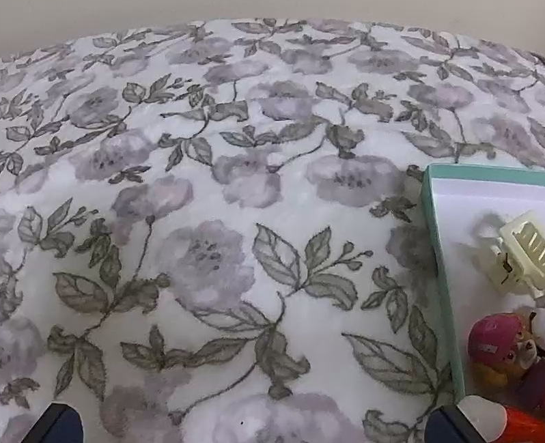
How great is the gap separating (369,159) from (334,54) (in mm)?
176

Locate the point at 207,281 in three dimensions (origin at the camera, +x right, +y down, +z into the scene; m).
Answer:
(-0.042, 0.039, 0.270)

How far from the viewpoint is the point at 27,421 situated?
211 mm

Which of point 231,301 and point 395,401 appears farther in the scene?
point 231,301

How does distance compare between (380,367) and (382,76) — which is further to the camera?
(382,76)

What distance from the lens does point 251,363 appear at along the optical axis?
0.761 feet

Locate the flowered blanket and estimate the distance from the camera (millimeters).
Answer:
[185,265], 278 millimeters

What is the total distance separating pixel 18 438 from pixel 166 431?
0.344ft

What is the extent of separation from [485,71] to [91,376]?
1.587 feet

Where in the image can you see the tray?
(444, 257)

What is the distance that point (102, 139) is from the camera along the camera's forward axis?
37.7 cm

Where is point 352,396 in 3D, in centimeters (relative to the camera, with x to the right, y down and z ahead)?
(4.6, 9.6, 21.5)

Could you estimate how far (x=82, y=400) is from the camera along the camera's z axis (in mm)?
221

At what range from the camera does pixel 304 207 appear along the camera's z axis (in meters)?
0.303

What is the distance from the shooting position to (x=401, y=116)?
36.0 centimetres

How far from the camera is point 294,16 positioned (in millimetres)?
514

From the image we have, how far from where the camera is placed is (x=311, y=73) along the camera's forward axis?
415 mm

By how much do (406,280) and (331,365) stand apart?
0.076 m
